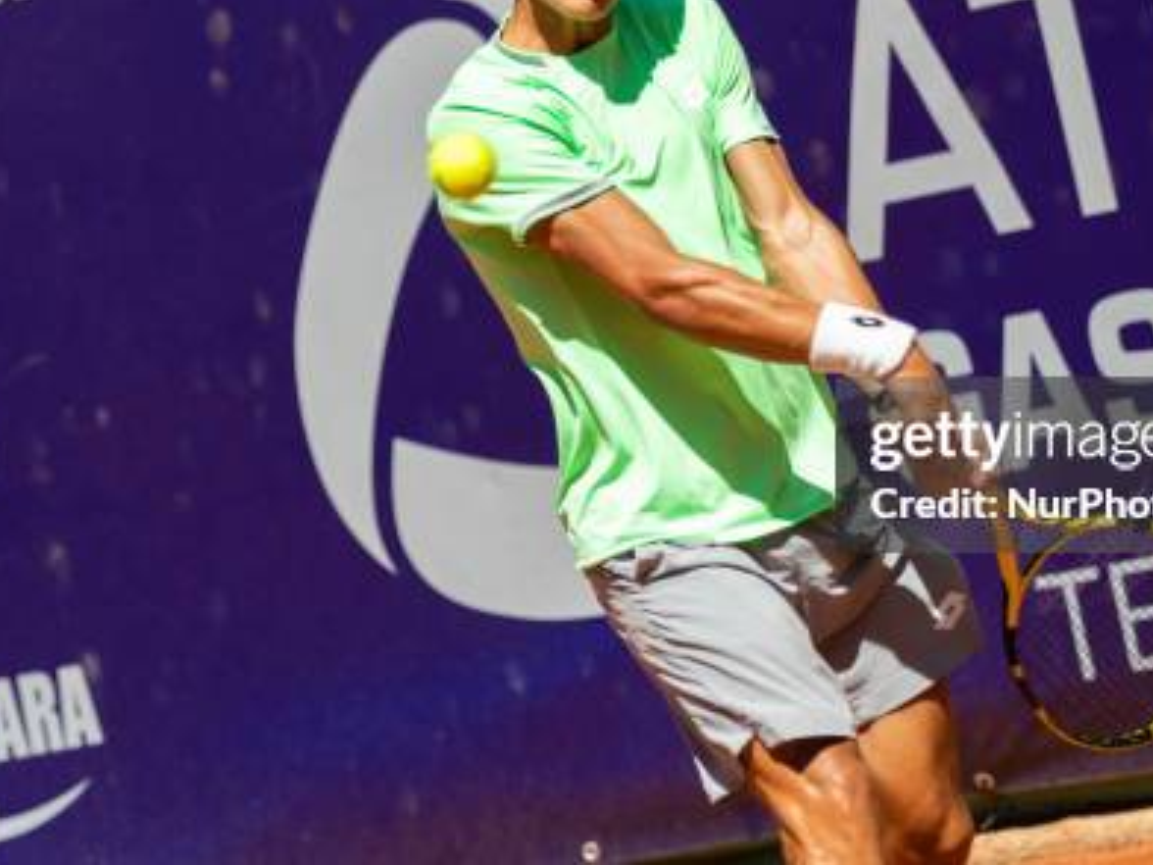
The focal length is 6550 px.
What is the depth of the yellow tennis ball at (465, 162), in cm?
814.8
